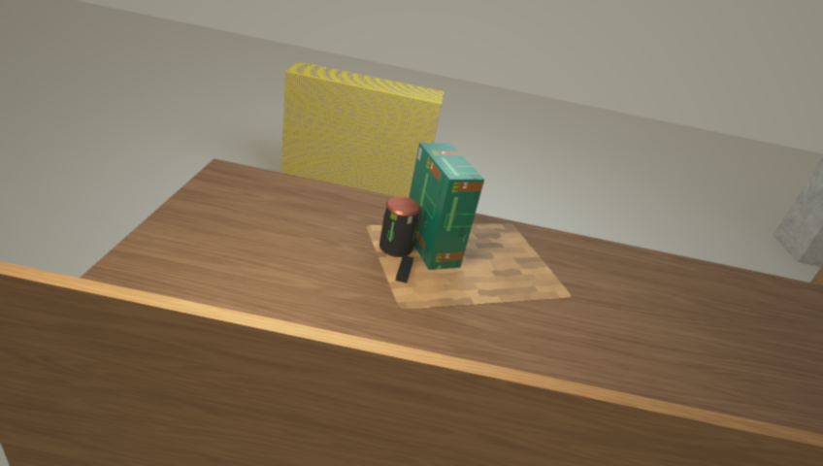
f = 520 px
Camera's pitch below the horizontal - 32 degrees
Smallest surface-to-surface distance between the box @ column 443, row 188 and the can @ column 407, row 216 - 0.8 cm
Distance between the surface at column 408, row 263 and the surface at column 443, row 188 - 17.6 cm
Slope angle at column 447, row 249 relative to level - 90 degrees
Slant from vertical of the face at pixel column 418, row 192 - 0 degrees
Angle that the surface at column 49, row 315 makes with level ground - 90 degrees
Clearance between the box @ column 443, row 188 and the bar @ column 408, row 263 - 2.3 cm
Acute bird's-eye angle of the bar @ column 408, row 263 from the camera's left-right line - 80 degrees
